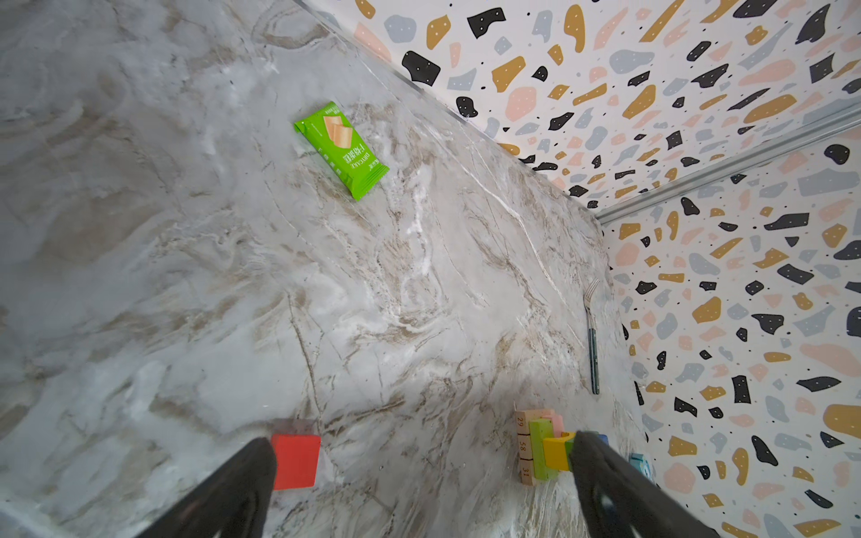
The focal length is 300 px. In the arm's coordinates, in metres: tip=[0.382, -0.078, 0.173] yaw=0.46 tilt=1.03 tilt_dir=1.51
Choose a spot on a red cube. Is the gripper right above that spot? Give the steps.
Red cube: pixel (297, 449)
Going straight down, the gripper lands at: (271, 431)
Gap right in the picture: about 0.014 m
Gap up in the picture: about -0.010 m
Picture right, in the arm's axes = (cos(yaw), sin(yaw)) = (cos(0.46), sin(0.46)) = (0.896, 0.444)
Picture up, in the arm's axes = (-sin(yaw), cos(yaw)) = (-0.444, 0.896)
Move = gap right * picture right + gap up * picture up = 0.014 * (0.896, 0.444) + (-0.010) * (-0.444, 0.896) = (0.017, -0.003) m
Target = tip + move = (0.382, -0.078) + (0.017, -0.003) = (0.399, -0.081) m
Distance to move = sqrt(0.017^2 + (-0.003)^2) = 0.017 m
Lined up (within 0.02 m)? 0.017 < 0.02, so yes
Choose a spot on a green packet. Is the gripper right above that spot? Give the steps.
Green packet: pixel (327, 129)
Going straight down, the gripper lands at: (271, 431)
Gap right in the picture: about 0.002 m
Gap up in the picture: about 0.241 m
Picture right, in the arm's axes = (cos(yaw), sin(yaw)) = (cos(0.46), sin(0.46)) = (0.896, 0.444)
Picture up, in the arm's axes = (-sin(yaw), cos(yaw)) = (-0.444, 0.896)
Move = gap right * picture right + gap up * picture up = 0.002 * (0.896, 0.444) + 0.241 * (-0.444, 0.896) = (-0.105, 0.217) m
Target = tip + move = (0.382, -0.078) + (-0.105, 0.217) = (0.277, 0.139) m
Distance to move = sqrt((-0.105)^2 + 0.217^2) = 0.241 m
Lined up (within 0.02 m)? 0.241 >= 0.02, so no
